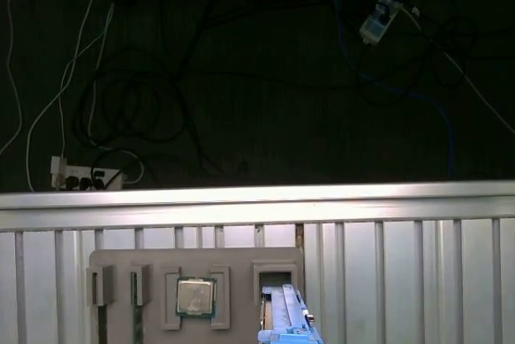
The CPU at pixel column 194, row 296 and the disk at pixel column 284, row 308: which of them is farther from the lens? The CPU sits farther back.
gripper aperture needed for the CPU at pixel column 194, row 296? Around 0.035 meters across.
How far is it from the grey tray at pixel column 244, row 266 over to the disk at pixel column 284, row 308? About 0.165 meters apart.
